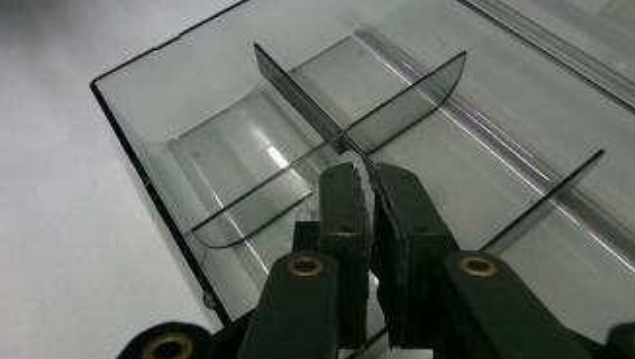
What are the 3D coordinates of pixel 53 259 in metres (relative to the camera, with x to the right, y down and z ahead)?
(-0.101, 0.030, 0.163)

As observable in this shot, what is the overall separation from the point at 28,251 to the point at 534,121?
206 mm

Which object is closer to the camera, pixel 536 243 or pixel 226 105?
pixel 536 243

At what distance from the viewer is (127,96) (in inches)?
6.05

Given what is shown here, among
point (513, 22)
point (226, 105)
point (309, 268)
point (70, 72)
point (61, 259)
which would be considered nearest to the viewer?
point (309, 268)

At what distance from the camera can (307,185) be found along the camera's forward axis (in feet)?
0.516

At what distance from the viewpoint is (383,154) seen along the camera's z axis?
0.166m

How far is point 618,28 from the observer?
0.185m

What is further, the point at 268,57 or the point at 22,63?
the point at 22,63

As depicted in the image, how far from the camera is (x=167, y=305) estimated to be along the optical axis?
0.148 metres

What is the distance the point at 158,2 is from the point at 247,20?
4.06 inches

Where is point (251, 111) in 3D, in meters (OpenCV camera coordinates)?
(-0.029, -0.030, 0.186)

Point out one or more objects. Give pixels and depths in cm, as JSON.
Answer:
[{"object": "cross divider", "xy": [406, 99], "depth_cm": 15.3}, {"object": "long divider", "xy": [305, 107], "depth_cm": 16.1}]

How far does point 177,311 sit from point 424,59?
0.145m

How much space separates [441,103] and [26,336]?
0.178 meters

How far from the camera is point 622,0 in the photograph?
7.60 inches

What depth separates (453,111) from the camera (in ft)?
0.564

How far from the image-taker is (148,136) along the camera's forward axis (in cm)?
17.5
